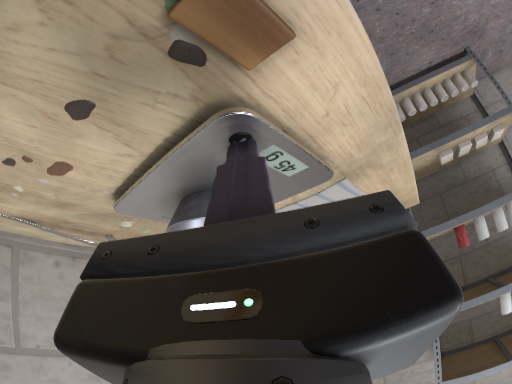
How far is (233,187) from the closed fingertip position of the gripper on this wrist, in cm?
6.9

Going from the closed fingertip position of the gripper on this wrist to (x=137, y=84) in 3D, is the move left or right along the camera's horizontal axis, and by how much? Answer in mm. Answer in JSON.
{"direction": "left", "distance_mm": 66}

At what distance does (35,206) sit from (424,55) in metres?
1.759

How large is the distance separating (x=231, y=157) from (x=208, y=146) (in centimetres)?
3.5

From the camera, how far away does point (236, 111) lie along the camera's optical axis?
0.493 ft

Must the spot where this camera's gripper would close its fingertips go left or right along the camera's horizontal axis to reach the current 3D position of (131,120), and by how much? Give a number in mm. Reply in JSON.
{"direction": "left", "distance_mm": 84}

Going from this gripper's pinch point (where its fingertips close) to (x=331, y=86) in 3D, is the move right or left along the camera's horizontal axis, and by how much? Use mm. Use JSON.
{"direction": "right", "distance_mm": 63}

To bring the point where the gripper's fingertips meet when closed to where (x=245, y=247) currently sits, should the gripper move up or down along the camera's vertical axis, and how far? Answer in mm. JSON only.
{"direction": "down", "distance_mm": 43}

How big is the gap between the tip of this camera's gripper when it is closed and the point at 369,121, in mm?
122

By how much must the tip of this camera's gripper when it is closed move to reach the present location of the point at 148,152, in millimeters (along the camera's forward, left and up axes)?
(17, 87, 7)

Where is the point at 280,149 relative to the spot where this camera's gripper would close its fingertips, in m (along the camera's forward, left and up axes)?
(0.014, -0.028, 0.007)

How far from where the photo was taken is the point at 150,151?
0.199 m

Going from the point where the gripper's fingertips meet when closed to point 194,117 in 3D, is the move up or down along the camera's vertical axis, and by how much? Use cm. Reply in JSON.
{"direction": "up", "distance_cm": 2.7}

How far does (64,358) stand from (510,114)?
2014mm

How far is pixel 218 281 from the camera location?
0.057 meters

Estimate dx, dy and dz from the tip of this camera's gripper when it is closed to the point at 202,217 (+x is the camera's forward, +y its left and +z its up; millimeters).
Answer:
(33, 40, -51)

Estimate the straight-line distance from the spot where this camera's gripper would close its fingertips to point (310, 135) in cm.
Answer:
7.1

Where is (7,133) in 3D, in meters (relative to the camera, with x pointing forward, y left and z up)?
(0.124, 0.208, 0.049)

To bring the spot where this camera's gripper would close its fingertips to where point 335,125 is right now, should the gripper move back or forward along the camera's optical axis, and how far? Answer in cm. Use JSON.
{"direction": "forward", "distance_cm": 2.3}

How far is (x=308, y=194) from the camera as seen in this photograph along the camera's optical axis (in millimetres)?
356
